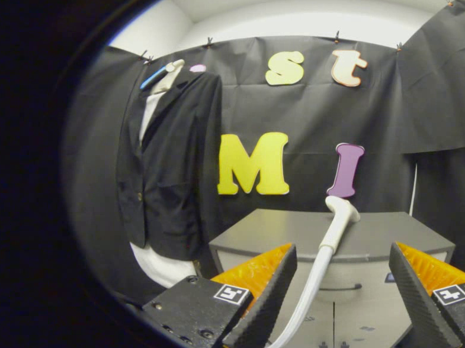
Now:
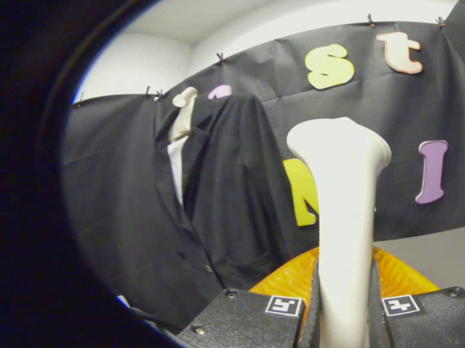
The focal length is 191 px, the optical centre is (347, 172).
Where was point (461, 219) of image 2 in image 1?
hidden
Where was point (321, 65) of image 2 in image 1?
[279, 66]
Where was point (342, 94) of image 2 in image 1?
[286, 92]
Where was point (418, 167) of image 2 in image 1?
[333, 164]
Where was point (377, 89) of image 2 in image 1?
[315, 93]
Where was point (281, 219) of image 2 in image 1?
[205, 161]
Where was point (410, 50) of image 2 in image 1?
[356, 67]
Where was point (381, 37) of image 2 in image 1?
[336, 52]
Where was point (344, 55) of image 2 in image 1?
[300, 62]
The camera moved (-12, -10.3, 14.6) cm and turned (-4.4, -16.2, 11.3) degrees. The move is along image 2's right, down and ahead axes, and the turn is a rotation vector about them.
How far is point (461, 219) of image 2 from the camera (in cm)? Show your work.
Match in image 1: hidden, so can't triangulate
Estimated depth ≈ 71.6 cm
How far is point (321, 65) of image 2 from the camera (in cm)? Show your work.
Match in image 1: (279, 66)
Lens distortion: too large to triangulate
Estimated depth ≈ 67.8 cm
